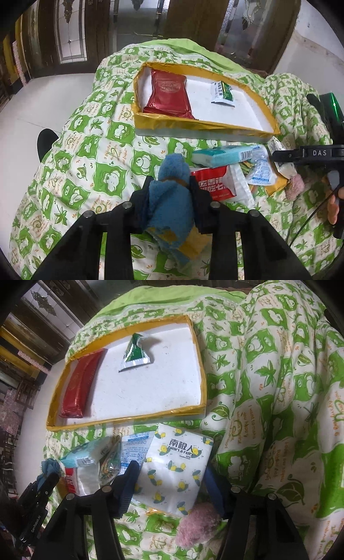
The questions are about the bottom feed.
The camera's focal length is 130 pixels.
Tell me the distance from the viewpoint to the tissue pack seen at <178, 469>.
~4.0 inches.
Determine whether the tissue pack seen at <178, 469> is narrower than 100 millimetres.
Yes.
